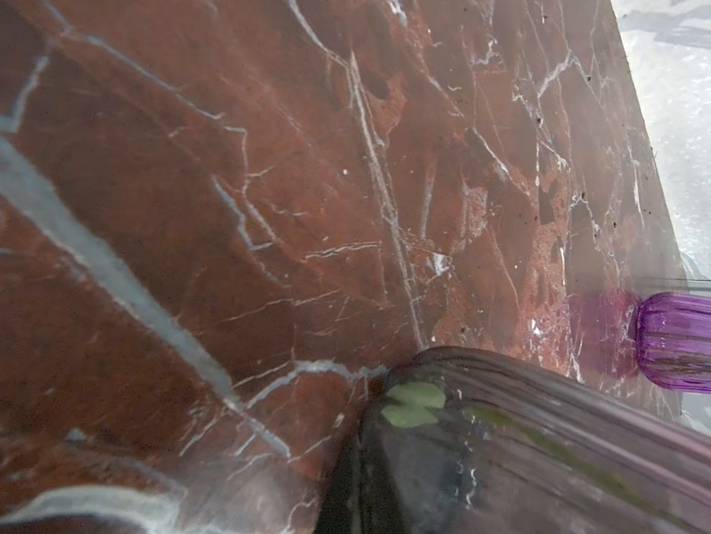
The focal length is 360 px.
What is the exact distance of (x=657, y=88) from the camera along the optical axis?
445mm

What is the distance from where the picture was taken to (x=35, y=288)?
0.078 metres

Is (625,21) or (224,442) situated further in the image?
(625,21)

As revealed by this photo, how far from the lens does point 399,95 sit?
0.493 feet

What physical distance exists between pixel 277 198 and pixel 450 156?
98 mm

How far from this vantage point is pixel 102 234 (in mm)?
86

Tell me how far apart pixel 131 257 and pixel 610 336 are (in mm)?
407

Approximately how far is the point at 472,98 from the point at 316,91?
4.06 inches

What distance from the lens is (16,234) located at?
0.076 meters

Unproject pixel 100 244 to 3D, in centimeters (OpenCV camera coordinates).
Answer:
(-6.0, -0.5, 8.5)

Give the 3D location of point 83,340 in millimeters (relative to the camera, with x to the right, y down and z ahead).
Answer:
(-62, 15, 84)

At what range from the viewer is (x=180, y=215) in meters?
0.096

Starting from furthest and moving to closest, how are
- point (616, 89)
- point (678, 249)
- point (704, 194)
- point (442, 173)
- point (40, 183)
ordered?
point (678, 249) > point (704, 194) > point (616, 89) > point (442, 173) > point (40, 183)

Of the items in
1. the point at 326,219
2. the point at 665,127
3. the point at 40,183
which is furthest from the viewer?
the point at 665,127

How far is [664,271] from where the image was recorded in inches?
20.90

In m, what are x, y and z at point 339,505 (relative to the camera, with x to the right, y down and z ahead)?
(-0.003, 0.043, 0.072)

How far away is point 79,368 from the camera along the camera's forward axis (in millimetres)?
84

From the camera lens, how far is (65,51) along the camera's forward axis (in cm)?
8.0

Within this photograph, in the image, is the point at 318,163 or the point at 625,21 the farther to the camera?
the point at 625,21

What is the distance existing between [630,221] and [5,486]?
51.1 centimetres

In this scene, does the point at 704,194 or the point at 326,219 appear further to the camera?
the point at 704,194

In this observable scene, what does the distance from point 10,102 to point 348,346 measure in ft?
0.357
